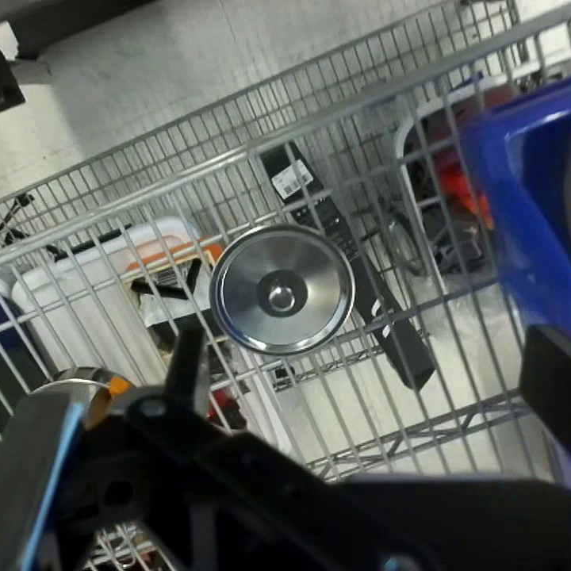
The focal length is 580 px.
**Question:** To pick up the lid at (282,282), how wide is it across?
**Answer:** 9.9 centimeters

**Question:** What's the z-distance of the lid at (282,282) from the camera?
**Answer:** 39.7 centimeters

